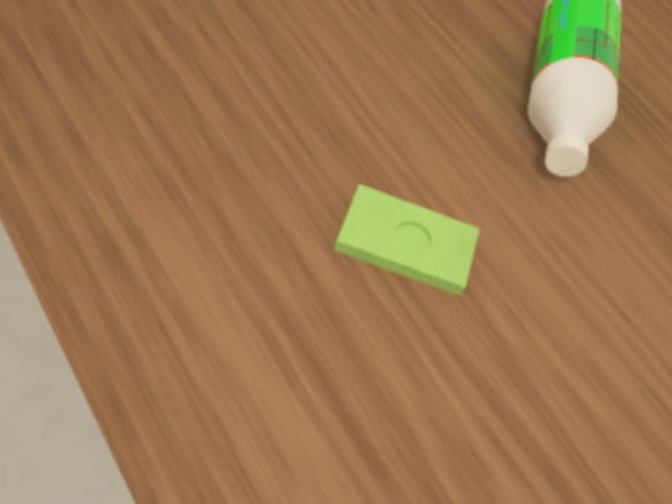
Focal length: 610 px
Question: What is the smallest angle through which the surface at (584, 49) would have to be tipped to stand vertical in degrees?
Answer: 76

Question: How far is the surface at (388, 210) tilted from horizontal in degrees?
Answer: 0

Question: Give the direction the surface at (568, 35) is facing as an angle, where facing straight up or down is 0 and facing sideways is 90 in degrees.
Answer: 37

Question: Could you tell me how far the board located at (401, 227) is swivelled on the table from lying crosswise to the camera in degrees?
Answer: 18

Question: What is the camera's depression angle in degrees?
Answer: 56

